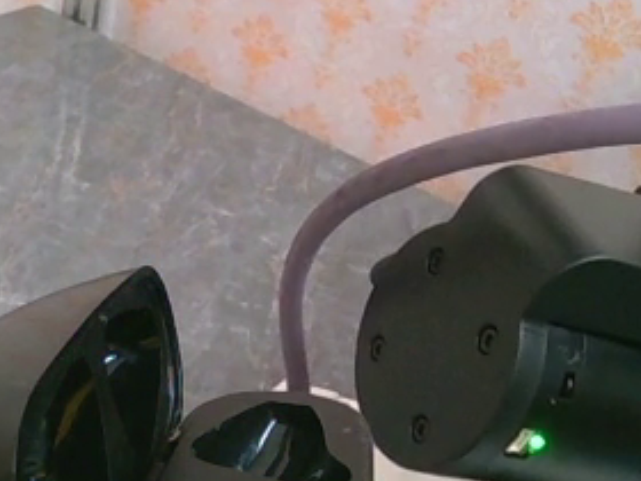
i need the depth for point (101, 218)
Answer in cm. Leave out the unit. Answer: 61
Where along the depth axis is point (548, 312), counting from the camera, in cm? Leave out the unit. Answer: 18
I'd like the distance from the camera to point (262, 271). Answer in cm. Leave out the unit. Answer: 61
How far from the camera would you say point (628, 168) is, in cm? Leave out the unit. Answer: 74
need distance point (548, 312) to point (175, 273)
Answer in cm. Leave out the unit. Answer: 42
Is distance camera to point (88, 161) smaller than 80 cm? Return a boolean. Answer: true
